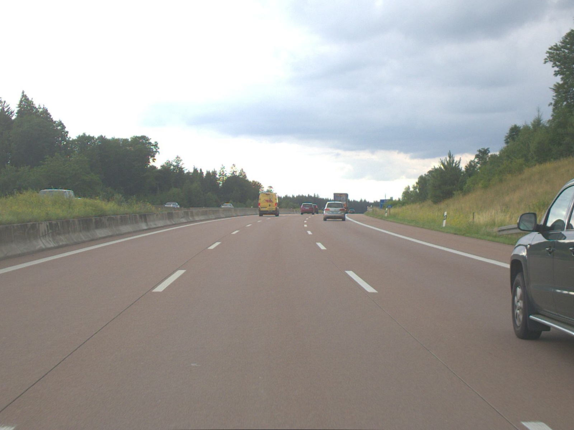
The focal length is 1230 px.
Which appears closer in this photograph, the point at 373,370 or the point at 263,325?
the point at 373,370

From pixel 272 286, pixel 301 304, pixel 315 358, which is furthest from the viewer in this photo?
pixel 272 286

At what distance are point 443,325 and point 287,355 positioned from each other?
3554mm

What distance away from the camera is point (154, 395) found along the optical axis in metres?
9.45

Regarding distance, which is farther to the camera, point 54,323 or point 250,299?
point 250,299

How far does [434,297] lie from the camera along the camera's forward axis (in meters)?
19.1

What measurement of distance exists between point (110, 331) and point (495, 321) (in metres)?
4.91

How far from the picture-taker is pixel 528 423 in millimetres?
8466

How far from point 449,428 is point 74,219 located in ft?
106

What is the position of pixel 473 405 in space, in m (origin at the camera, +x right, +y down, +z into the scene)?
(1.38, 1.40, 9.15)

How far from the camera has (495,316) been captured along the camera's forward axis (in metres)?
16.2

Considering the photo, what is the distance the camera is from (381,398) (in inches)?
371

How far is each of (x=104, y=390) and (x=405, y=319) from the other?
267 inches

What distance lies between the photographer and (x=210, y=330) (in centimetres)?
1409

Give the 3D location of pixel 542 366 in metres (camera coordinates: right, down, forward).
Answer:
(2.36, 1.40, 11.42)

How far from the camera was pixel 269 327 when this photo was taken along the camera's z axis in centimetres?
1450

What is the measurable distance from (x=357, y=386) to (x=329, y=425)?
177cm

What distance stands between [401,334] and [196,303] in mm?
4542

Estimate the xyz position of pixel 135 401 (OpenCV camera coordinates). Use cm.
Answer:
(-114, 139, 918)

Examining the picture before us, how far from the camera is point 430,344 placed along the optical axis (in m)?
13.0

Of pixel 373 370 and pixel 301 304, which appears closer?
pixel 373 370

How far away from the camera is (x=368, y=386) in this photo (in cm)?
1004

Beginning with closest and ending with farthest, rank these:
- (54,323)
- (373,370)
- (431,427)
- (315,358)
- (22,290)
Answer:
(431,427), (373,370), (315,358), (54,323), (22,290)
